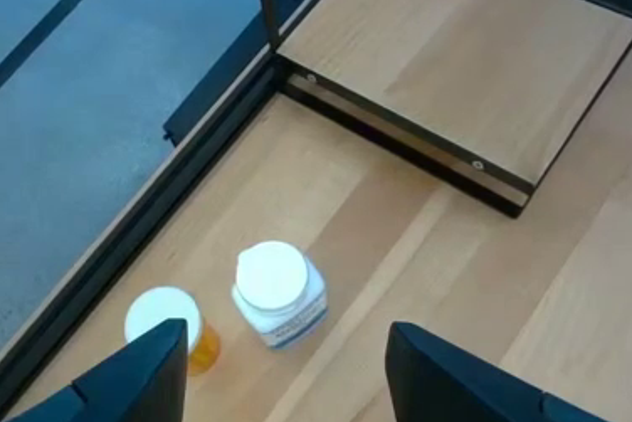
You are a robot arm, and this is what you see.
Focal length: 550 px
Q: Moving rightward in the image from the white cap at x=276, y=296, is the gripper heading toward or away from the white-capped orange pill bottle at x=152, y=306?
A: Away from
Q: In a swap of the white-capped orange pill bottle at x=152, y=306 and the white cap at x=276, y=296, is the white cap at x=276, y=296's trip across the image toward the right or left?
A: Left
